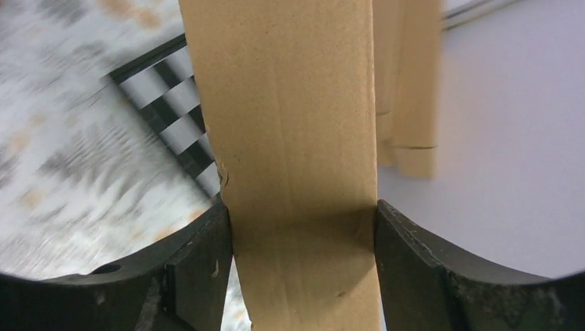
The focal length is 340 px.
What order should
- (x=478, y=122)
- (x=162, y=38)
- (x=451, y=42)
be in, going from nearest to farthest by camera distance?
(x=162, y=38) < (x=478, y=122) < (x=451, y=42)

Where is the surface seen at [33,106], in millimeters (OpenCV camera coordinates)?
(-269, -61, 357)

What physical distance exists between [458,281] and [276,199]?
0.243ft

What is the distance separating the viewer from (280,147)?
120 millimetres

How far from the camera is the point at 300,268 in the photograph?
134 millimetres

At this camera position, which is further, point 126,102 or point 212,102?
point 126,102

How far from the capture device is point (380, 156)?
545 millimetres

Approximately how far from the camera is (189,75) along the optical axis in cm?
46.0

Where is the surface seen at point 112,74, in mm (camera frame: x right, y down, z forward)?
(-207, -105, 394)

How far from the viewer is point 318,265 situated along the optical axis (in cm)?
13.4

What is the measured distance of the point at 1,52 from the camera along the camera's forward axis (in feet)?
1.13

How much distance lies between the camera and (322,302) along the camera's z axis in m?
0.14

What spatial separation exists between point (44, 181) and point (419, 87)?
47.6 centimetres

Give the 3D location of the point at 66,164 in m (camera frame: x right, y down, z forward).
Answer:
(-0.243, -0.001, 0.370)

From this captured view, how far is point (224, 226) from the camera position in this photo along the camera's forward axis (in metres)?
0.12

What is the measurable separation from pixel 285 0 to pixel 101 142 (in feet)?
1.20

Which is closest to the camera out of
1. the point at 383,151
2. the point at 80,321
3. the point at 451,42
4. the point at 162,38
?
the point at 80,321

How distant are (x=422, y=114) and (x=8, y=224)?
1.620ft

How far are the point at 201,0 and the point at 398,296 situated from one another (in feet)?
0.36

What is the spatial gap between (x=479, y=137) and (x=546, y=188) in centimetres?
13.2

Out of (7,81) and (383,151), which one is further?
(383,151)

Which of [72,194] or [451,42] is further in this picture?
[451,42]

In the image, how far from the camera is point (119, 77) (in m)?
0.40
